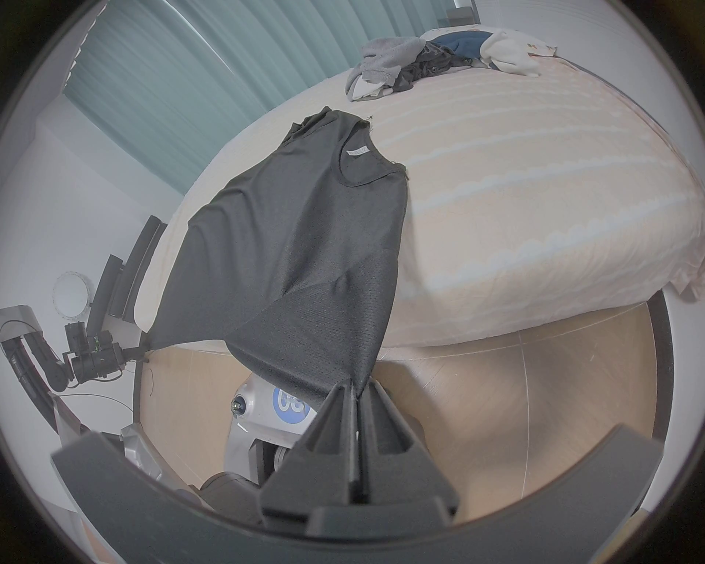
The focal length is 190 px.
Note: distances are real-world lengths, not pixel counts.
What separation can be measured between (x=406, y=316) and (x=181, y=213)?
3.564 feet

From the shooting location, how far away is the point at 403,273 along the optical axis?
16.2cm

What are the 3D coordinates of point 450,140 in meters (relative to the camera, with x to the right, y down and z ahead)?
(0.127, -0.180, 0.193)

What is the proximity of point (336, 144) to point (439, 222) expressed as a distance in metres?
0.224

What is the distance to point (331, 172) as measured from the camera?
239mm

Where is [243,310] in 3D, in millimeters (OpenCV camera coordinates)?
(-131, 35, 209)

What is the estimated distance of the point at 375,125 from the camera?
27.9cm

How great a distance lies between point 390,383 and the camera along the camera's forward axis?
19.05 inches

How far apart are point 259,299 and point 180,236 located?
631 millimetres

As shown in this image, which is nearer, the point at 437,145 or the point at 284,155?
the point at 437,145

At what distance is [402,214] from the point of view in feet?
0.557

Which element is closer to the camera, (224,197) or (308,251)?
(308,251)

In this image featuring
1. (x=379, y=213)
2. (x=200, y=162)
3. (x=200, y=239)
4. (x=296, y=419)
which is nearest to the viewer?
(x=379, y=213)

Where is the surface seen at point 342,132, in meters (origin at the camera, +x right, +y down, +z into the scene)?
(-0.017, -0.257, 0.277)

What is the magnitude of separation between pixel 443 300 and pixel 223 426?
1.098 meters

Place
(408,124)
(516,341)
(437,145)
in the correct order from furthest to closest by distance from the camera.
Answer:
(516,341) → (408,124) → (437,145)

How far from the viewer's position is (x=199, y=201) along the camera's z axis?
1.969 ft

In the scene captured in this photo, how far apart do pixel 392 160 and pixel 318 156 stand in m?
0.126

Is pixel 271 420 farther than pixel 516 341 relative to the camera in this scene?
No

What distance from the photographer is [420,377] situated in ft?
1.498

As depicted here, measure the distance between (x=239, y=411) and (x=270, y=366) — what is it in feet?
1.153

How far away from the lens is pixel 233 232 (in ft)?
0.934

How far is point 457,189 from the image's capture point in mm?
161
